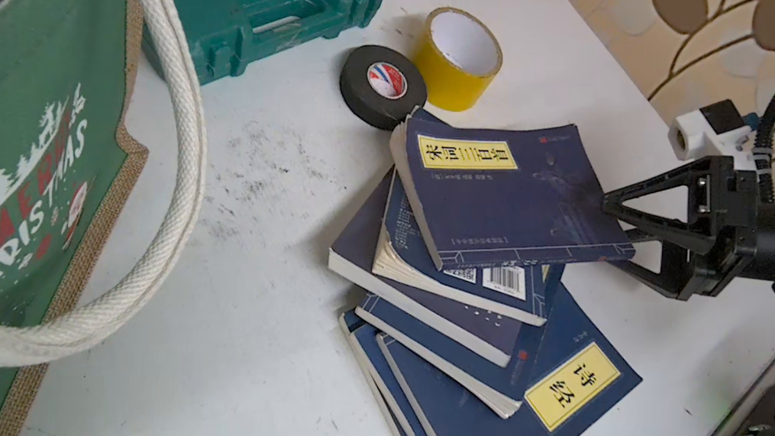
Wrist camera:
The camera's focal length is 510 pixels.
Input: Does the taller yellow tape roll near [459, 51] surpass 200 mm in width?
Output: no
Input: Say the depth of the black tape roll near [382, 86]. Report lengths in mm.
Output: around 494 mm
